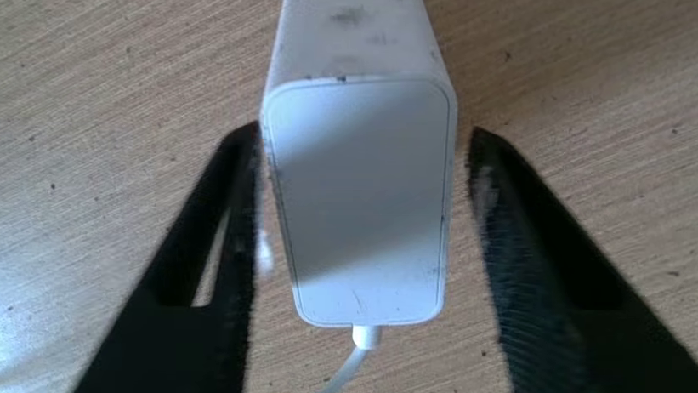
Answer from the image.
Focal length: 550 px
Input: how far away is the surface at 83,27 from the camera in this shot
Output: about 13.5cm
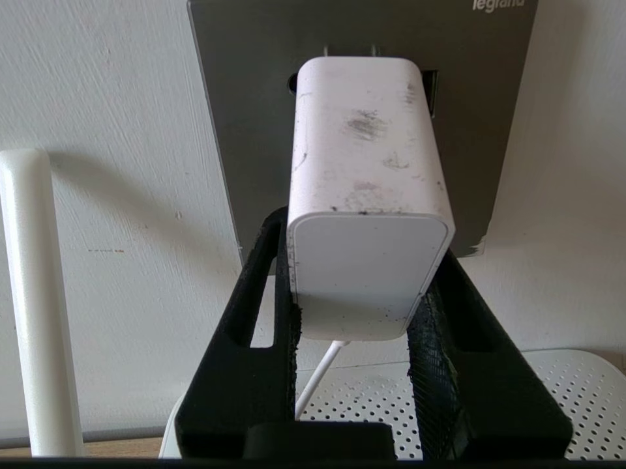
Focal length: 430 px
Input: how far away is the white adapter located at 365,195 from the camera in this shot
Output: about 7.8cm
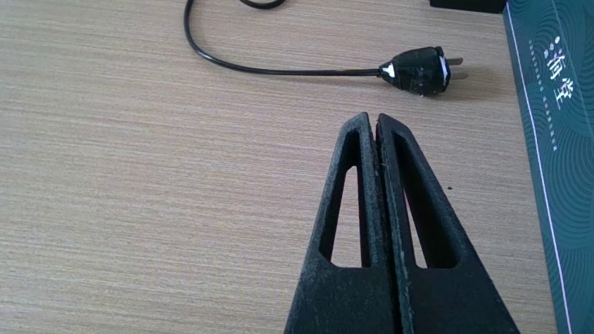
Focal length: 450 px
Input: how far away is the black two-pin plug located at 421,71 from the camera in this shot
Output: about 31.8cm
